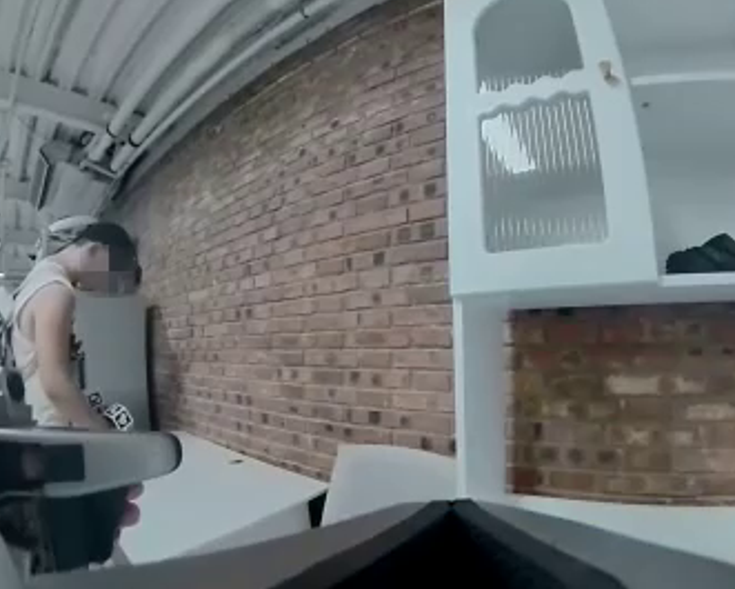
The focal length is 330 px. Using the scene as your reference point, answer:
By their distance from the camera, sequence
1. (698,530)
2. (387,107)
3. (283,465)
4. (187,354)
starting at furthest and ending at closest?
1. (187,354)
2. (283,465)
3. (387,107)
4. (698,530)

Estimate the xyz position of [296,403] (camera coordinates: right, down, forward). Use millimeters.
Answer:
(-261, 378, 1171)

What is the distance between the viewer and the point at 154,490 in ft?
3.22

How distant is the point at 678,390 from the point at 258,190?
5.242 feet

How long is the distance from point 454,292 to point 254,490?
949 millimetres

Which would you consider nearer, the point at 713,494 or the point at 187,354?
the point at 713,494

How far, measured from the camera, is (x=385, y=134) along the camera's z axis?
1.06m

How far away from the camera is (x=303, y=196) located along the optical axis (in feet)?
4.13

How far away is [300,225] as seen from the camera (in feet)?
4.09

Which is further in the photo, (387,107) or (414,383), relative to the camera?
(387,107)

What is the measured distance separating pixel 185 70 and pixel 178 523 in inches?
75.99

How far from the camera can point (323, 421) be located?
108.6 cm

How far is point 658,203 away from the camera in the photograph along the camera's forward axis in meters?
0.51

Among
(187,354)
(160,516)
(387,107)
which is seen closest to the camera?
(160,516)

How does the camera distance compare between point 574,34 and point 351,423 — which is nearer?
point 574,34

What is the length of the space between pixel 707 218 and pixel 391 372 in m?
0.86

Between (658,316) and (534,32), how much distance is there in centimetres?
63.7

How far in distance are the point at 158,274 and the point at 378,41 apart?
1.79 metres

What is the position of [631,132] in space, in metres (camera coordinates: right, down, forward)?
(0.348, -0.241, 0.356)

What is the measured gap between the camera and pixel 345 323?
41.85 inches

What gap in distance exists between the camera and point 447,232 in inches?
34.73

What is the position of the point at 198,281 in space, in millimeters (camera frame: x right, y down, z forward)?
(-854, -78, 1699)

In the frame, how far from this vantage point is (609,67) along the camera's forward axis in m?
0.38
